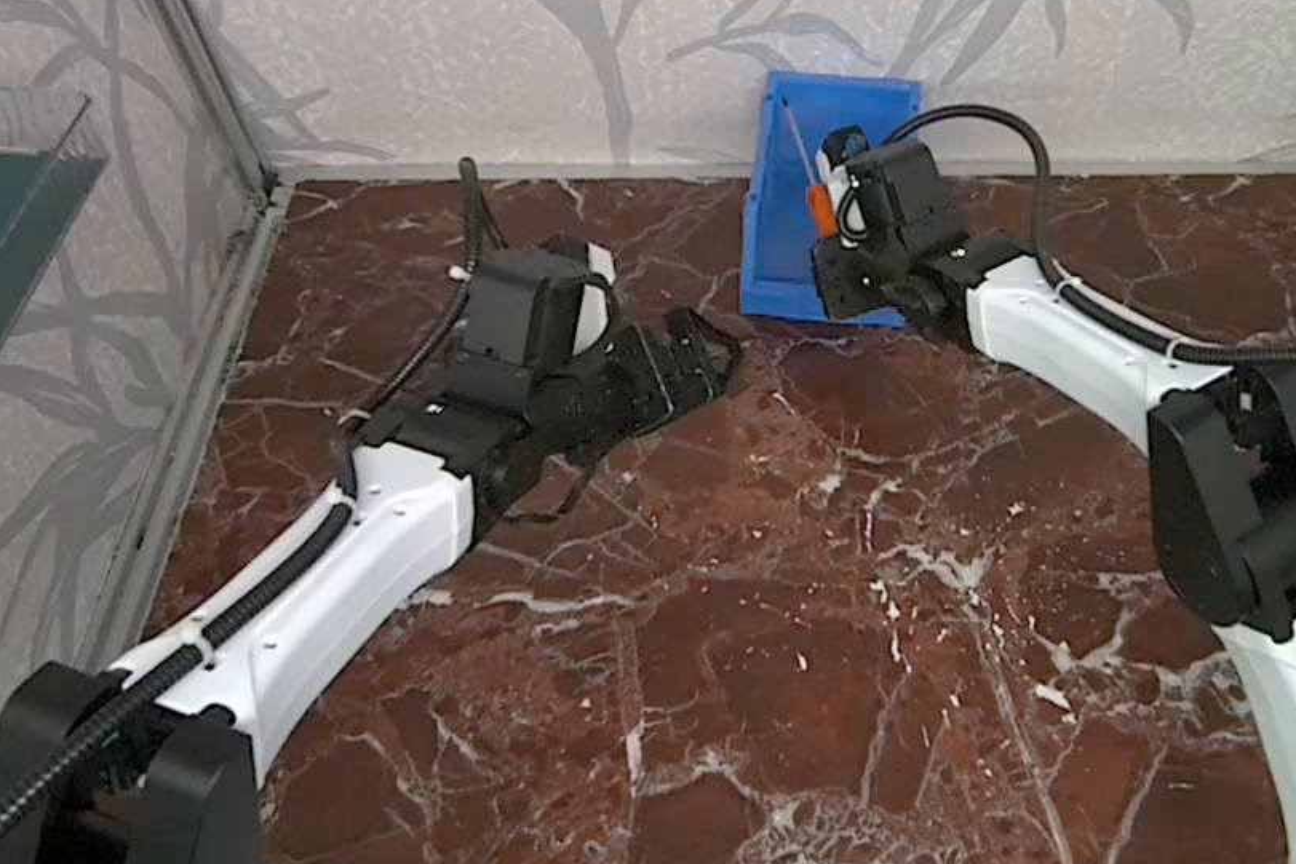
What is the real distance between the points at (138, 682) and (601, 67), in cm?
82.2
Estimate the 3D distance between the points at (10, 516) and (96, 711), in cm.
56.7
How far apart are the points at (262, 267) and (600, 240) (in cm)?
33.9
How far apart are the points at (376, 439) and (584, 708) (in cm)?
37.3
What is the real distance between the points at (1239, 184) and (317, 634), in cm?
104.1
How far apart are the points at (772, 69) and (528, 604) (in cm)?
56.8
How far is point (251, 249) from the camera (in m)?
1.23
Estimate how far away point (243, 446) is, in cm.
103.2
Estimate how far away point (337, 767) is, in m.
0.85
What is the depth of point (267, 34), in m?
1.14
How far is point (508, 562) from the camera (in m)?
0.96
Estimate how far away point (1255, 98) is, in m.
1.22
